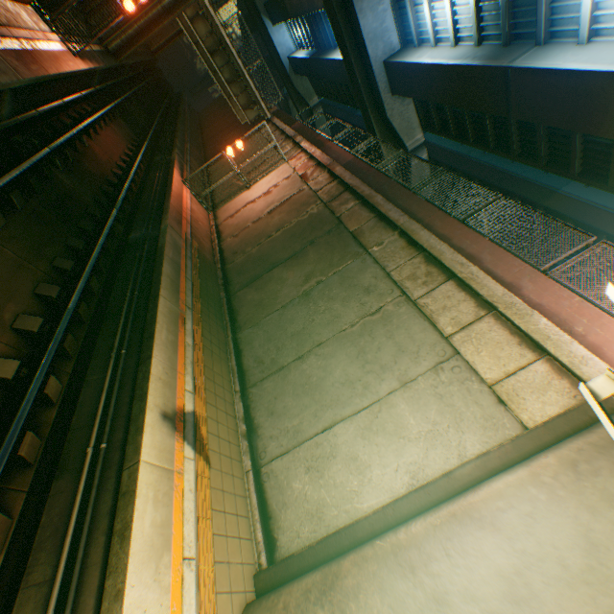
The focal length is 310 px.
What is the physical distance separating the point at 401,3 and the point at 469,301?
2082 cm

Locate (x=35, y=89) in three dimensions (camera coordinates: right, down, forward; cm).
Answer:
(-770, -618, 873)

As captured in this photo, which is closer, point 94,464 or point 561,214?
point 94,464

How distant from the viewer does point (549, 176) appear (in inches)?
700

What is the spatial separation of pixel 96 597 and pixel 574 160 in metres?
19.9

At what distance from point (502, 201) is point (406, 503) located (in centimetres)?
736

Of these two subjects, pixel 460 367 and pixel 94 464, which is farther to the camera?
pixel 460 367

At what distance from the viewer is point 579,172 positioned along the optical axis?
552 inches

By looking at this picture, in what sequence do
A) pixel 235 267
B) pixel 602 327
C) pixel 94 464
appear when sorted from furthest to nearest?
pixel 235 267, pixel 602 327, pixel 94 464

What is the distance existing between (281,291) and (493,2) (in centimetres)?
1525

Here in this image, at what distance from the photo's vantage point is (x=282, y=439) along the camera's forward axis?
650cm

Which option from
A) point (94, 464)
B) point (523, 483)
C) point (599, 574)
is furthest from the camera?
point (94, 464)

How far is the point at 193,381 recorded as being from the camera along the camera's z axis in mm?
6457

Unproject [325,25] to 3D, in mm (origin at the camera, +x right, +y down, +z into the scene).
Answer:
(1667, -25094, 27359)

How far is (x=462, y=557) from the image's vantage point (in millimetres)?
3543

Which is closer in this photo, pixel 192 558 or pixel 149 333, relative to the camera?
pixel 192 558

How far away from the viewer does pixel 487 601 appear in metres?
3.26

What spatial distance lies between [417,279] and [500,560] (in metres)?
5.22

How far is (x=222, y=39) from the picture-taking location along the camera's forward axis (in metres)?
19.2

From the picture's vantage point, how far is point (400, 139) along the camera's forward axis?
76.6 ft

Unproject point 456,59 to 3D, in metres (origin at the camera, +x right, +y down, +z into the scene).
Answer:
(7.19, -11.90, 14.79)

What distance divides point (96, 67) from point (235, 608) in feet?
61.1

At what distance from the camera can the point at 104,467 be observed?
4488 millimetres
